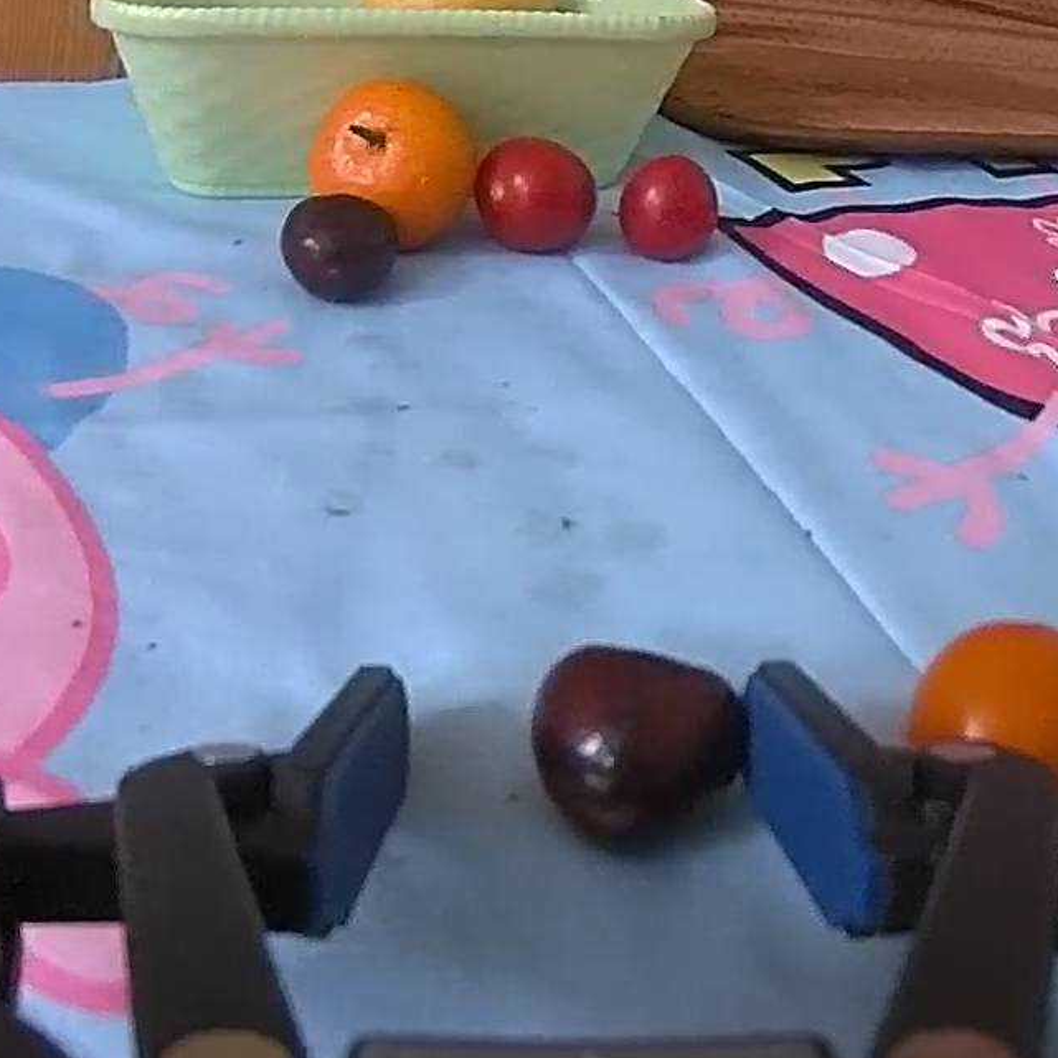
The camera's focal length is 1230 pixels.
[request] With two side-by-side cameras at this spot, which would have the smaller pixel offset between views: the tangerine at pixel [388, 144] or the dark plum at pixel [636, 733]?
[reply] the tangerine
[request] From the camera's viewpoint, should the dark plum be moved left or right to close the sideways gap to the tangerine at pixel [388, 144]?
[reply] left
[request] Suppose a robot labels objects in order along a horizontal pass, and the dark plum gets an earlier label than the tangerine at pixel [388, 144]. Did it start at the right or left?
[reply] right
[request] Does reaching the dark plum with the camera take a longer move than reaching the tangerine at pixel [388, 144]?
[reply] no
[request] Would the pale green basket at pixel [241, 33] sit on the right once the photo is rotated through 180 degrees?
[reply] yes
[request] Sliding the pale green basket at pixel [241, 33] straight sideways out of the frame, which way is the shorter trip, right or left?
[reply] left
